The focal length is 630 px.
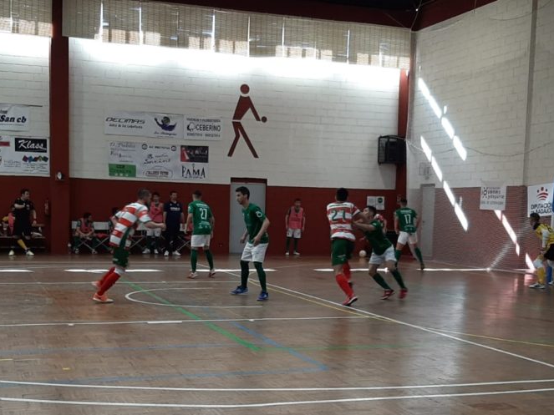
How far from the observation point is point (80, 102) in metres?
20.7

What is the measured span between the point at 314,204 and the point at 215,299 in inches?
517

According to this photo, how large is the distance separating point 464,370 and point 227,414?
115 inches

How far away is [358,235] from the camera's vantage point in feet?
80.1

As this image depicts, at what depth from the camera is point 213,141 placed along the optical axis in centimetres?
2232

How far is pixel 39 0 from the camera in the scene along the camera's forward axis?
19911 mm

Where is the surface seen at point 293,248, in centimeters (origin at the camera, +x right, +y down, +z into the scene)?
(61, 153, 2357)

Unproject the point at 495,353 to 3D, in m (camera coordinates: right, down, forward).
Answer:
(2.55, 1.71, 7.50)

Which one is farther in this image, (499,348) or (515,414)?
(499,348)

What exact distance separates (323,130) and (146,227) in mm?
14404

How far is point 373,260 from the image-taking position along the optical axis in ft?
39.3

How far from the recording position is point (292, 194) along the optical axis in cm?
2347

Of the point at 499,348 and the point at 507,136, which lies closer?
the point at 499,348

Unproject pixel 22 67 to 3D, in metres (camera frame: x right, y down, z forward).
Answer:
(-8.27, -4.57, 20.05)

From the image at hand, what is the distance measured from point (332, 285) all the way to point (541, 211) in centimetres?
779

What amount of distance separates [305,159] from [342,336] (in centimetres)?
1585

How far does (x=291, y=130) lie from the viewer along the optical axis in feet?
76.8

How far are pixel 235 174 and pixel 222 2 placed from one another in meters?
6.09

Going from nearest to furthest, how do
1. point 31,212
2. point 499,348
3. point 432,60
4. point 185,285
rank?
1. point 499,348
2. point 185,285
3. point 31,212
4. point 432,60

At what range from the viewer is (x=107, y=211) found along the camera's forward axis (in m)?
21.1

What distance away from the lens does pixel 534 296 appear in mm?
13307

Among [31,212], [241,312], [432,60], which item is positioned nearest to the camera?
[241,312]
